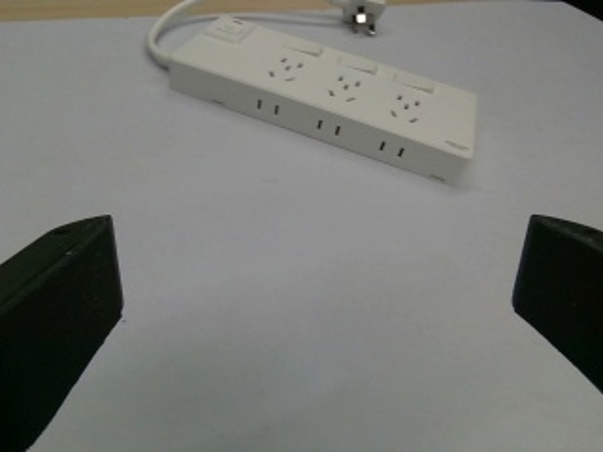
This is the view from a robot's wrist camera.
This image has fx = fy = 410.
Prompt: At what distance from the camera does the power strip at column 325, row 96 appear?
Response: From where the picture was taken, the power strip at column 325, row 96 is about 274 mm away.

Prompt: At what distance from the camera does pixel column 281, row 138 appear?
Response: From where the picture was taken, pixel column 281, row 138 is about 276 mm away.

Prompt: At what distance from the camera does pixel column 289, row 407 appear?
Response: From where the picture was taken, pixel column 289, row 407 is about 163 mm away.

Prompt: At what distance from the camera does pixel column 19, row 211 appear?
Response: From where the picture was taken, pixel column 19, row 211 is about 203 mm away.

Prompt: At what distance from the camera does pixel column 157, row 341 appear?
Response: From where the picture was taken, pixel column 157, row 341 is about 171 mm away.

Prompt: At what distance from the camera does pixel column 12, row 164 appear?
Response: From where the picture was taken, pixel column 12, row 164 is about 222 mm away.

